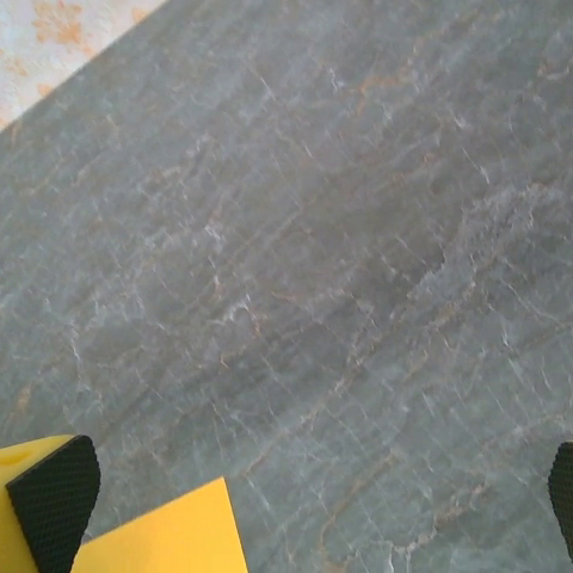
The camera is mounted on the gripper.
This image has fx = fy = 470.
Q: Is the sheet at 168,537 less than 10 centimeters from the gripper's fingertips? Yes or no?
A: no
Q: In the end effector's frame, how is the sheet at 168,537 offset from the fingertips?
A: 9.4 centimeters to the left, then 19.0 centimeters down, then 11.7 centimeters forward
